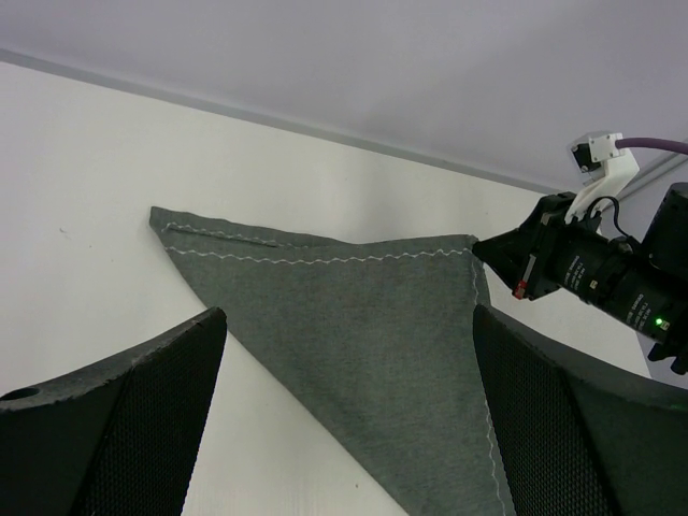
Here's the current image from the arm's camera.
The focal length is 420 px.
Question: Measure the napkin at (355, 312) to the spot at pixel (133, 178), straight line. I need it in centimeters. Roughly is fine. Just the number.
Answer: 33

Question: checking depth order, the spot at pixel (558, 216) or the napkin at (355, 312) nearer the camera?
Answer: spot at pixel (558, 216)

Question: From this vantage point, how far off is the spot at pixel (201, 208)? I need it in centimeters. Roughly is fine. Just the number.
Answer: 54

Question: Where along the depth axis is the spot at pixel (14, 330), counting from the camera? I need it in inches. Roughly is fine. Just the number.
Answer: 16

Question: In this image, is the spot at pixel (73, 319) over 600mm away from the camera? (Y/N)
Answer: N.

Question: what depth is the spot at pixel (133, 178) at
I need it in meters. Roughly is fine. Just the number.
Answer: 0.52

